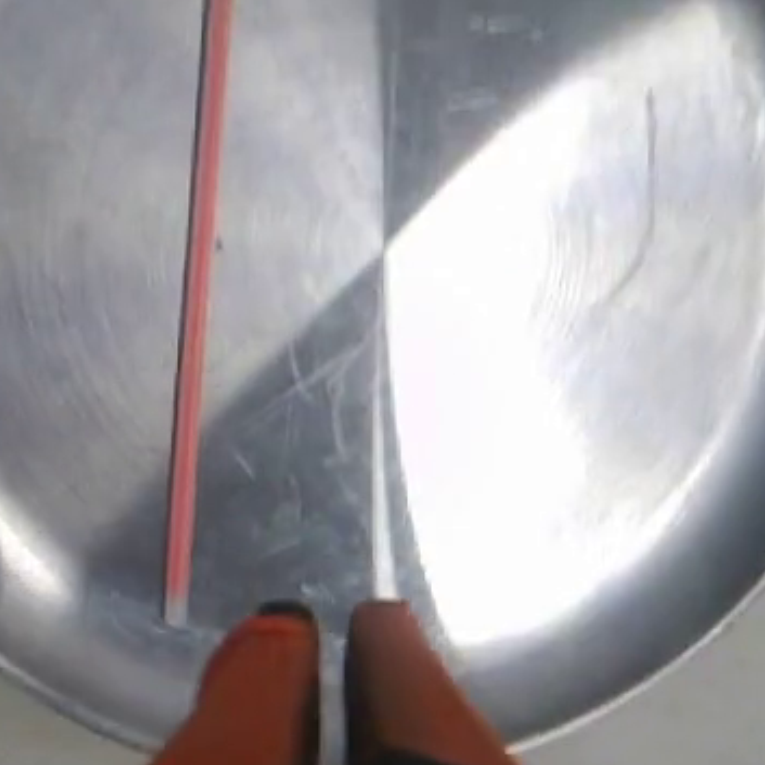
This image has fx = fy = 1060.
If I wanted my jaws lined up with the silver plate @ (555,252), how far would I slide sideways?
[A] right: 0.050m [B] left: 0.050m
[A] right: 0.050m
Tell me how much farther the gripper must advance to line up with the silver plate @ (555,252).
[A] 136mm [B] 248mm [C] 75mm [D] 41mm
[A] 136mm
